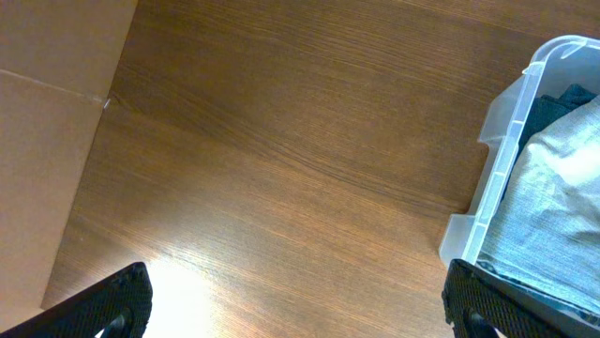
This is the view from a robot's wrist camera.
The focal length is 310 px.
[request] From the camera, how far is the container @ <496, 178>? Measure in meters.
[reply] 0.298 meters
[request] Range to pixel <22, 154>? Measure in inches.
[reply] 16.7 inches
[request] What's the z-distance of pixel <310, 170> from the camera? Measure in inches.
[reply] 17.7 inches
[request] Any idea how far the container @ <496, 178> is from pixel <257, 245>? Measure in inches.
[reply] 12.7 inches
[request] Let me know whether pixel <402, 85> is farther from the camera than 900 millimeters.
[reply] no
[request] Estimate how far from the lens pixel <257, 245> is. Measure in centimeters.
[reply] 46.1 centimeters
